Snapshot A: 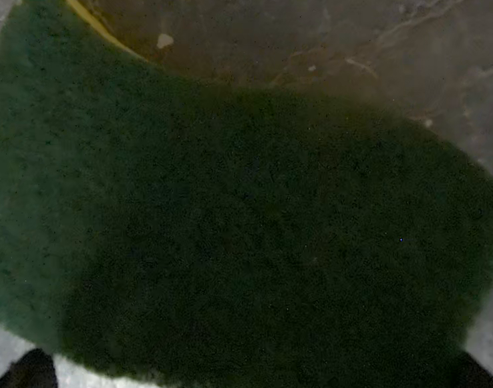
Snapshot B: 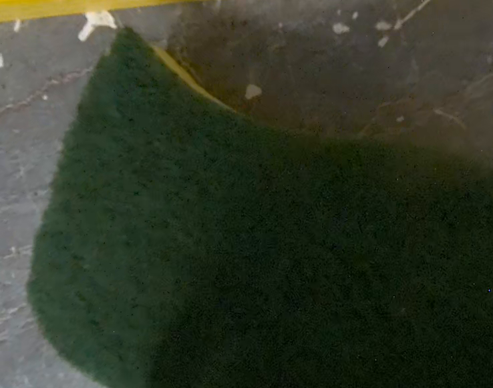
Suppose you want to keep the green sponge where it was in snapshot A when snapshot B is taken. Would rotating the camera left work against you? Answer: yes
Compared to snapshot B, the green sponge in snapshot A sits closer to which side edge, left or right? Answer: left
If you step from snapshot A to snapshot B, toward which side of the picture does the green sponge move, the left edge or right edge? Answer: right edge
